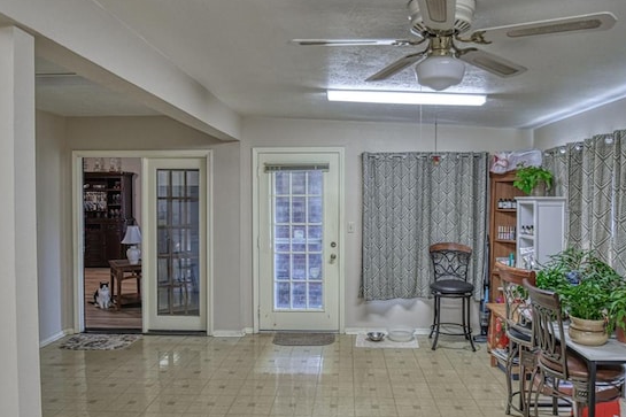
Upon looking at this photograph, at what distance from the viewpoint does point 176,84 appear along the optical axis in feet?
10.2

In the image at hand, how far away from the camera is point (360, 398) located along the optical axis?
3688 millimetres

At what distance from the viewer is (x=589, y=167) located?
369 cm

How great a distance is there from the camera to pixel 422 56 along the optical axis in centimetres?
203

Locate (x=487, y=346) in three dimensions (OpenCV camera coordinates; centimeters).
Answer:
(173, 136, 475)

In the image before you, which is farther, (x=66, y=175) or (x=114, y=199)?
(x=114, y=199)

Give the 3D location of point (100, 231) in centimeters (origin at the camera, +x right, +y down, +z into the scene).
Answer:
(-422, 45, 977)

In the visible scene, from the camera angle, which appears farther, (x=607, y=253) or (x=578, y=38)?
(x=607, y=253)

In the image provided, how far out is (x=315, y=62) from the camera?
288cm

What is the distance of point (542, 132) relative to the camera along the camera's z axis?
16.2ft

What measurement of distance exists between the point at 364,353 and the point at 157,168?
3002 millimetres

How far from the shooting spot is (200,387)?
3.94m

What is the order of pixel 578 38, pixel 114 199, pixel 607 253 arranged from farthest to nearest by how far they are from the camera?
pixel 114 199, pixel 607 253, pixel 578 38

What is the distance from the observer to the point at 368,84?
3.36 metres

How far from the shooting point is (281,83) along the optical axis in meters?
3.48

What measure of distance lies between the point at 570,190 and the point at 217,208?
3.49 metres

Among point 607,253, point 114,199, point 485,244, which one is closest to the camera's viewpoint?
point 607,253

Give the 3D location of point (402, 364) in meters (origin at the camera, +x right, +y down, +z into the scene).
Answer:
(0.82, 1.42, 4.40)

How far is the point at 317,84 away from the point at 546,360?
232 centimetres

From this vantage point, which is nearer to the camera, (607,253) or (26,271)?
(26,271)

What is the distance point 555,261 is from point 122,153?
4.47m

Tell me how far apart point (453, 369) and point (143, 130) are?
13.2 ft

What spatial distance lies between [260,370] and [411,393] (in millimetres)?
1343
